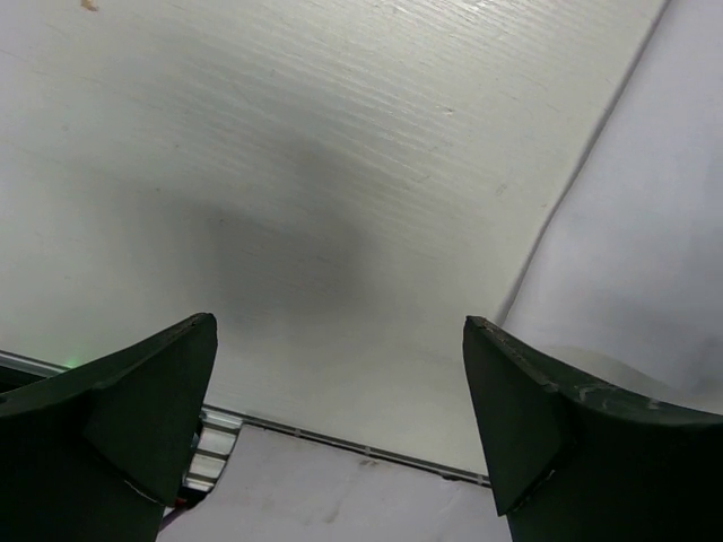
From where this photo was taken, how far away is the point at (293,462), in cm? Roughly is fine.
32 cm.

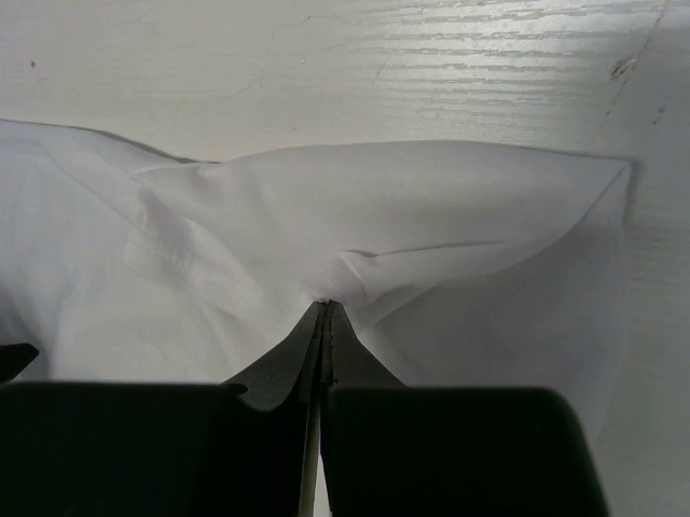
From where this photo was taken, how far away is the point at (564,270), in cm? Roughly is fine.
13 cm.

